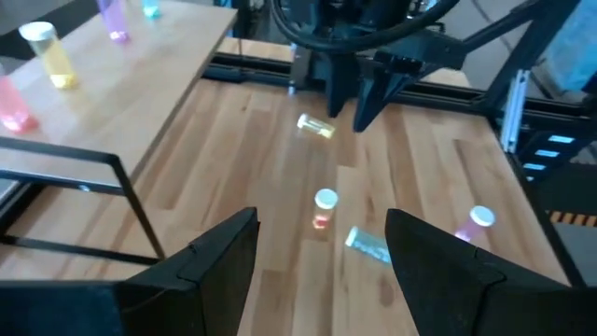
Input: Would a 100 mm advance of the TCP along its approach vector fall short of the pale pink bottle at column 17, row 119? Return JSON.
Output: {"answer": true}
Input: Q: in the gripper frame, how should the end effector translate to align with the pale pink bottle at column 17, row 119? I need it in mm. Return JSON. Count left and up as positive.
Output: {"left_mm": 273, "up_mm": 5}
